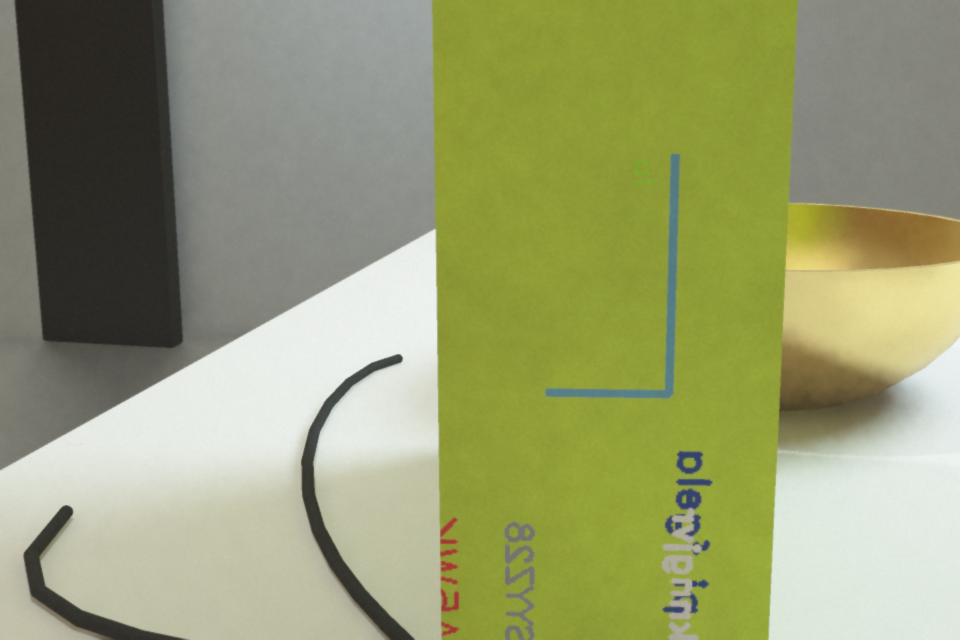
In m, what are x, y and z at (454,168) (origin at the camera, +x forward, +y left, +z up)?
(0.239, 0.005, 0.028)

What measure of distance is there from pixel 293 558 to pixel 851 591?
0.144 meters

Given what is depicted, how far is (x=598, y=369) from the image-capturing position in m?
0.245

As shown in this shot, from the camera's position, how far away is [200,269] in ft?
11.502

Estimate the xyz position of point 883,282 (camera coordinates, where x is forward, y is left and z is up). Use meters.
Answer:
(0.420, -0.130, 0.012)

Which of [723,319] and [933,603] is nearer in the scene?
[723,319]

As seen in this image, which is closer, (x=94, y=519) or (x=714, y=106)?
(x=714, y=106)

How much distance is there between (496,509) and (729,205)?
73mm

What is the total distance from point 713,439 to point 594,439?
23 millimetres

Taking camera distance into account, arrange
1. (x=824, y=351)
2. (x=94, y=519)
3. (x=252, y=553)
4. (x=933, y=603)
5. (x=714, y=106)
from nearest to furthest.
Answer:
(x=714, y=106) < (x=933, y=603) < (x=252, y=553) < (x=94, y=519) < (x=824, y=351)

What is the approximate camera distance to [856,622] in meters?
0.307

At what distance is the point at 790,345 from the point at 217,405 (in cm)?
21.0

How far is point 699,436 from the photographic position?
24.7 centimetres

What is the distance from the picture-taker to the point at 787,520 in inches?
14.59

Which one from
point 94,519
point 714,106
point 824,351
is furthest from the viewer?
point 824,351

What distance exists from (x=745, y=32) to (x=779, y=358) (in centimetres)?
6.0

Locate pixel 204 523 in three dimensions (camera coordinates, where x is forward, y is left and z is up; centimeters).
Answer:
(37.1, 7.9, -5.8)

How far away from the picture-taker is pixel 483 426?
249 mm

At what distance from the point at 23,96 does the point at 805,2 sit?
6.922ft

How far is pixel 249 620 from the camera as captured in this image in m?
0.311

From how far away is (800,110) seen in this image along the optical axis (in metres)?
3.656

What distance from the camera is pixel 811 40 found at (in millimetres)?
3617
